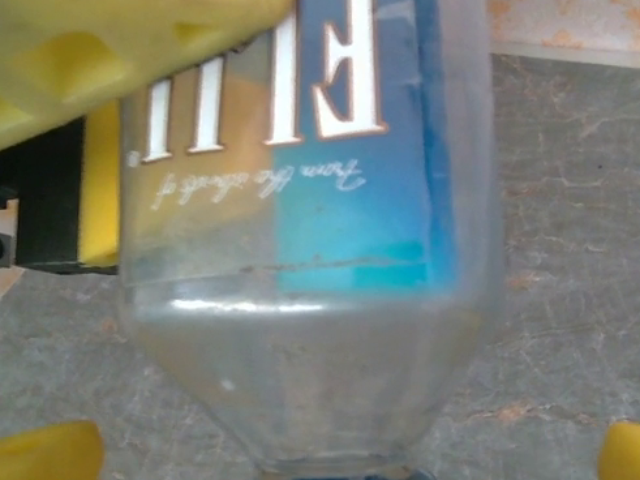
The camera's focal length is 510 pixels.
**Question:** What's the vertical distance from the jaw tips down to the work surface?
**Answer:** I'd estimate 26.4 centimetres.

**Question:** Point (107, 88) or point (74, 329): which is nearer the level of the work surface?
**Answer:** It's point (74, 329).

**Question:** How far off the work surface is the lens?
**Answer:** The camera is at 35.7 centimetres.

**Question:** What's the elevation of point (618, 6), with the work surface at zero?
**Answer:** Its height is 3.0 centimetres.

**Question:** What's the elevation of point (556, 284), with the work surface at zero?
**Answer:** It's 0.0 centimetres up.

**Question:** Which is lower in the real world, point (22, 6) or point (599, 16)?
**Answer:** Point (599, 16) is lower.

